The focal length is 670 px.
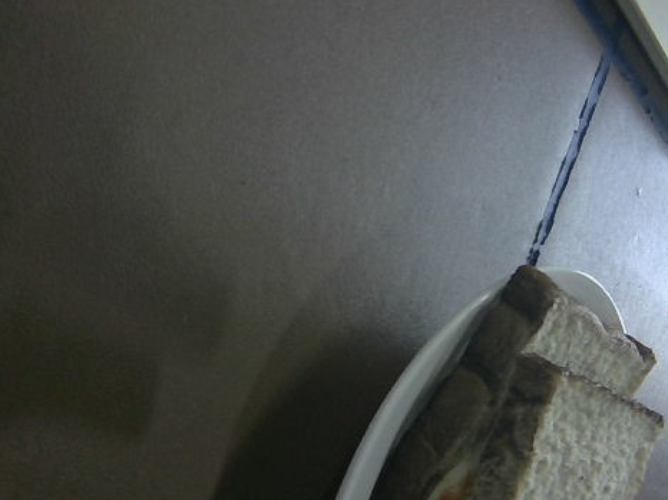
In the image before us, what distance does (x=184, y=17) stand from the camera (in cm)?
16.2

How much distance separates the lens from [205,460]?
7.59 inches

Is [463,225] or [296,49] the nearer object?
[296,49]

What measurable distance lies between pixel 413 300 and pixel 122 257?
0.366ft

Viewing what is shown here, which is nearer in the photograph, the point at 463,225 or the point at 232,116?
the point at 232,116

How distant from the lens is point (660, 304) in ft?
1.323

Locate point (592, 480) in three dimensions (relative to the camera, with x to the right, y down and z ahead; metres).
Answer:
(0.091, 0.082, 0.232)

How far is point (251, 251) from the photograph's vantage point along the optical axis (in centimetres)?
18.9

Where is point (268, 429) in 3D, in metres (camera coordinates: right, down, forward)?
(-0.020, 0.055, 0.206)

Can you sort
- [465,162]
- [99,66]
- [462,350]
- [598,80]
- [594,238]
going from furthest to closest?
[594,238] → [598,80] → [465,162] → [462,350] → [99,66]

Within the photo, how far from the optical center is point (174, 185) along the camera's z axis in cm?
16.9

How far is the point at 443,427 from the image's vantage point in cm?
21.8

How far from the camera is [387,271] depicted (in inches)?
8.99

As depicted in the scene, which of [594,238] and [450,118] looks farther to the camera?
[594,238]

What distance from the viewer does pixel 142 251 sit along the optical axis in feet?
0.548

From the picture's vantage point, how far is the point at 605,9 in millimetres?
292

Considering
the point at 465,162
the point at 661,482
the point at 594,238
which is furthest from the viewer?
the point at 661,482

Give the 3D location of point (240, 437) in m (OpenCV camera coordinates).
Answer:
(-0.027, 0.055, 0.200)

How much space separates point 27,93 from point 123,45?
24 mm

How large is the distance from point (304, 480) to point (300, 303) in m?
0.062

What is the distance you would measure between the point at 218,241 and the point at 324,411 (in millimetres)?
74

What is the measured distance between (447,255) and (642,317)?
8.01 inches

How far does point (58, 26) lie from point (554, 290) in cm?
15.9
